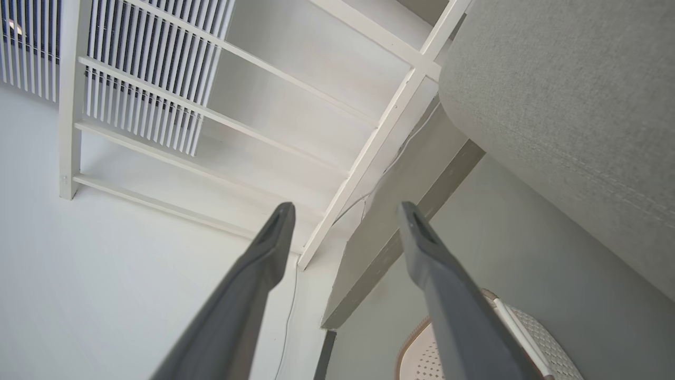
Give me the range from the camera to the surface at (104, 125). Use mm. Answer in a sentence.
The depth of the surface at (104, 125) is 788 mm.
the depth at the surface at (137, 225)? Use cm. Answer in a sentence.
In this image, the depth of the surface at (137, 225) is roughly 89.0 cm.
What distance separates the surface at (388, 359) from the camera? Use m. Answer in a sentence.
The surface at (388, 359) has a depth from the camera of 0.747 m.
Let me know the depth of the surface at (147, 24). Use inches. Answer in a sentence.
The range from the camera to the surface at (147, 24) is 25.1 in.
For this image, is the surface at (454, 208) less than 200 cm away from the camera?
Yes.
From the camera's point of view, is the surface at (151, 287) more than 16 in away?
Yes.
